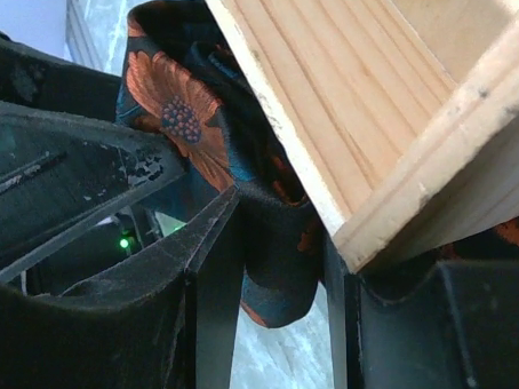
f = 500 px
Robot self-check: advance 1 inch in gripper direction; still short of the wooden compartment tray at <408, 36>? Yes or no?
No.
Tell me the sideways offset of the wooden compartment tray at <408, 36> relative to the end effector.
1.2 inches right.
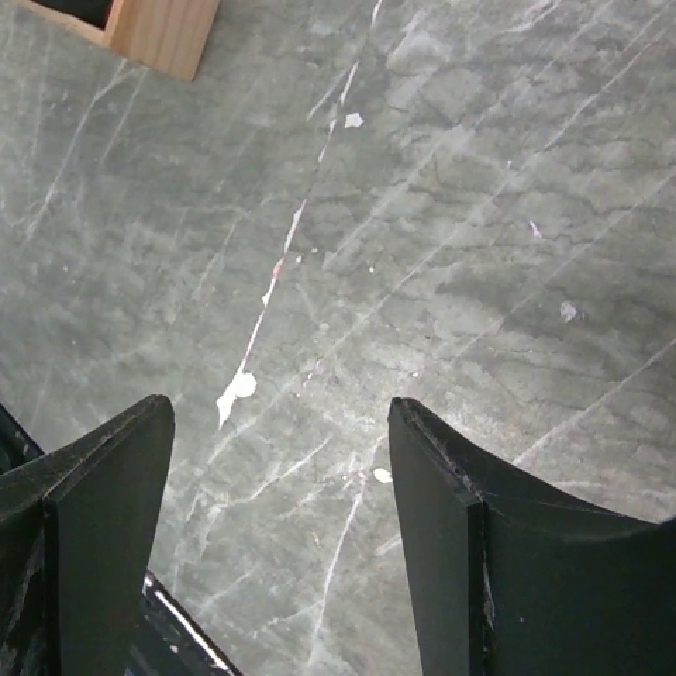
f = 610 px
Robot self-check: advance 10 inches in gripper direction; still short of the wooden tray at <166, 31>? Yes or no?
No.
Tell me the sideways offset of the wooden tray at <166, 31> relative to the end effector.
2.2 inches left.
